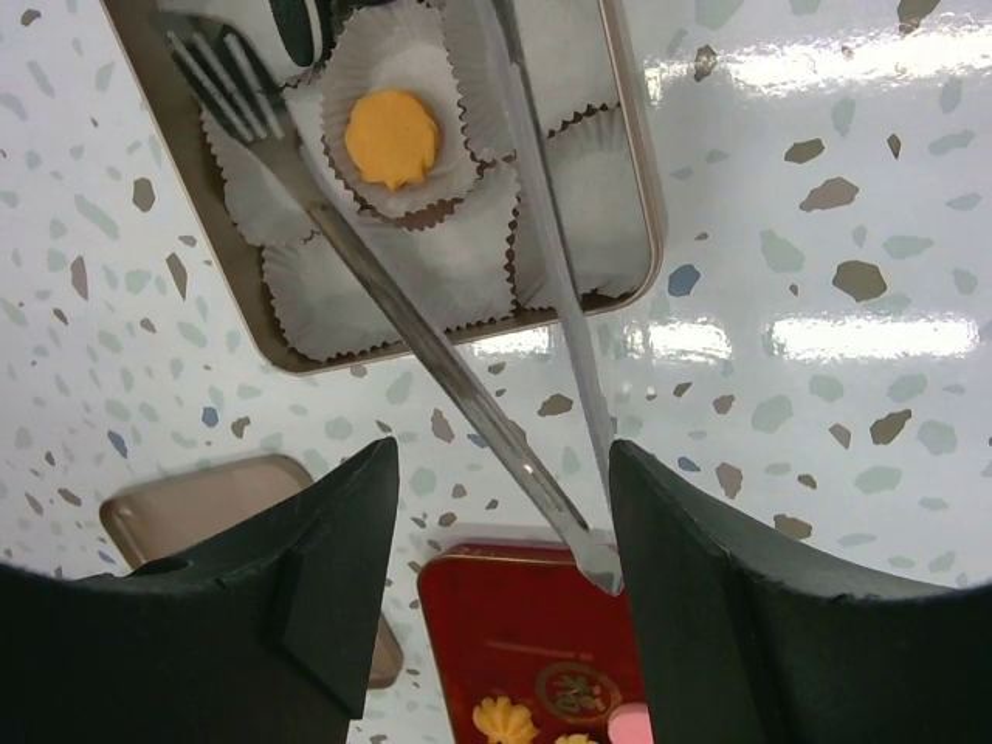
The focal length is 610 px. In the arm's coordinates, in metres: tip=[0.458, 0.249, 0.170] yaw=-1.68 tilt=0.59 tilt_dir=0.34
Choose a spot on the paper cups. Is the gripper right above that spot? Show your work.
Paper cups: pixel (450, 258)
Where the gripper would land: (596, 312)
Error right in the picture ≈ -0.069 m
Error up in the picture ≈ 0.025 m
Picture right, in the arm's axes = (cos(yaw), sin(yaw)) = (cos(-1.68), sin(-1.68)) = (-0.109, -0.994)
Picture up, in the arm's axes = (-sin(yaw), cos(yaw)) = (0.994, -0.109)
Move = error right × picture right + error up × picture up = -0.069 × (-0.109, -0.994) + 0.025 × (0.994, -0.109) = (0.032, 0.066) m
Target = tip + move = (0.458, 0.249) + (0.032, 0.066) = (0.490, 0.315) m
Distance to move = √(0.032² + 0.066²) = 0.073 m
Lined up (within 0.02 m)? 0.073 ≥ 0.02, so no
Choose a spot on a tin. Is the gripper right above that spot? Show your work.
Tin: pixel (637, 171)
Where the gripper would land: (596, 312)
Error right in the picture ≈ 0.017 m
Error up in the picture ≈ 0.064 m
Picture right, in the arm's axes = (cos(yaw), sin(yaw)) = (cos(-1.68), sin(-1.68)) = (-0.109, -0.994)
Picture up, in the arm's axes = (-sin(yaw), cos(yaw)) = (0.994, -0.109)
Move = error right × picture right + error up × picture up = 0.017 × (-0.109, -0.994) + 0.064 × (0.994, -0.109) = (0.062, -0.024) m
Target = tip + move = (0.458, 0.249) + (0.062, -0.024) = (0.520, 0.225) m
Distance to move = √(0.062² + (-0.024)²) = 0.066 m
Lined up (within 0.02 m)? 0.066 ≥ 0.02, so no
